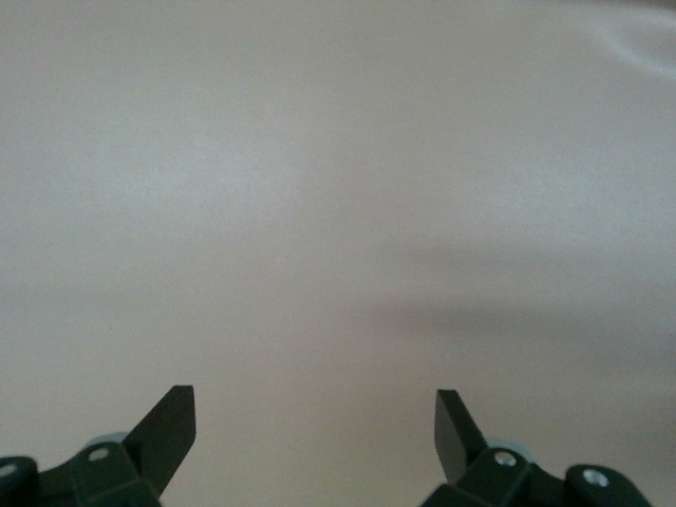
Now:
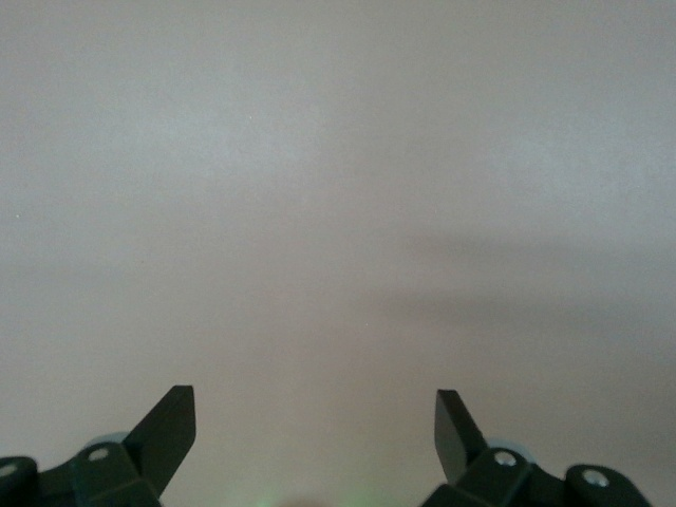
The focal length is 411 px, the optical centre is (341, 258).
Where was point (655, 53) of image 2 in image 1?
[615, 113]
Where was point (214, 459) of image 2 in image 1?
out of view
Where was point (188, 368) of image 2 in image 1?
hidden
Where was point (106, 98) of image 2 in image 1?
[73, 163]
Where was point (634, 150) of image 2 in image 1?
[603, 204]
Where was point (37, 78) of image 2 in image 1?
[1, 144]
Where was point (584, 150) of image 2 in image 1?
[555, 205]
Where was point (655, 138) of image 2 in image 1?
[622, 193]
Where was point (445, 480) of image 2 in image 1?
on the gripper
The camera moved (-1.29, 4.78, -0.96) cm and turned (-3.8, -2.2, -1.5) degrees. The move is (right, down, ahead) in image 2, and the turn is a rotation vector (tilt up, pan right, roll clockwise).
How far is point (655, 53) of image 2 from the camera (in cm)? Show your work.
Same point in image 1: (615, 113)
Lens distortion: small
Corrected for the turn = (615, 113) rotated by (3.8, 2.2, 1.5) degrees = (650, 85)
Shift in y = 85 − 53 = 32 px
Pixels from centre = 85 − 258 = -173 px
Depth = (focal length × move down − pixels from centre × move ahead) / shift = (411 × 4.78 − (-173) × (-0.96)) / 32 = (1964.58 − 166.08) / 32 = 1798.5 / 32 = 56.2 cm
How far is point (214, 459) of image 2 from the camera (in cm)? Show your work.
Same point in image 1: out of view, so can't triangulate
Depth ≈ 66.6 cm
